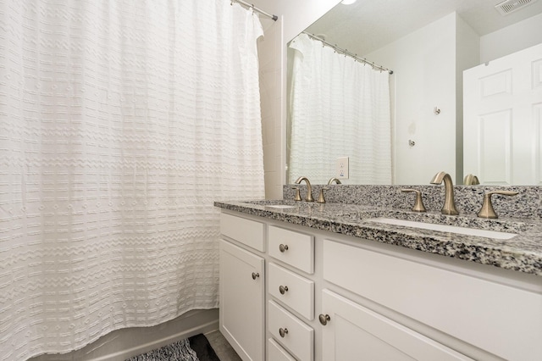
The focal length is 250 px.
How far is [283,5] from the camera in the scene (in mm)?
1768

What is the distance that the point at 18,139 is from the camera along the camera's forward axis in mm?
986

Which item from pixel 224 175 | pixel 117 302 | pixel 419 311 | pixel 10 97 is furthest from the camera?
pixel 224 175

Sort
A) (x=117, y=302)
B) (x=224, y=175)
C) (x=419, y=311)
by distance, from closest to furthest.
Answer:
(x=419, y=311)
(x=117, y=302)
(x=224, y=175)

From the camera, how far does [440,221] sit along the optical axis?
0.79 meters

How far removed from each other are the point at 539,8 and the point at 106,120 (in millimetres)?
1669

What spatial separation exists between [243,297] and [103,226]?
2.41ft

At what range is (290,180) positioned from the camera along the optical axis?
168 centimetres

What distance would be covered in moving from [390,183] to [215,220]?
982 mm

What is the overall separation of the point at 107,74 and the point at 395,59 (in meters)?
1.34

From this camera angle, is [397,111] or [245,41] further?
[245,41]

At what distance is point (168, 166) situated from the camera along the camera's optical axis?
1341 millimetres

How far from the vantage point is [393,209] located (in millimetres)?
1021

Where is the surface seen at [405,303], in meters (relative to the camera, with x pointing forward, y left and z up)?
(0.51, -0.27, -0.25)

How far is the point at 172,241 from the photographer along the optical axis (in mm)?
1355

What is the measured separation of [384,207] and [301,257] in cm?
52

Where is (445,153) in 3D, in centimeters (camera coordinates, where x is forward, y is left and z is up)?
(95, -66, 10)

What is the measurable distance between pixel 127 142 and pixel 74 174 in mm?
262

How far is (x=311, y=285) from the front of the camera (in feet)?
2.42

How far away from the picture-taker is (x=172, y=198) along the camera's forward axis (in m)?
1.36

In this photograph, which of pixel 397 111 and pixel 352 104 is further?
pixel 352 104

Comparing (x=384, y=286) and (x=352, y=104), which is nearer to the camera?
(x=384, y=286)

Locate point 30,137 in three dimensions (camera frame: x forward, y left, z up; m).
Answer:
(1.02, 0.99, 0.18)
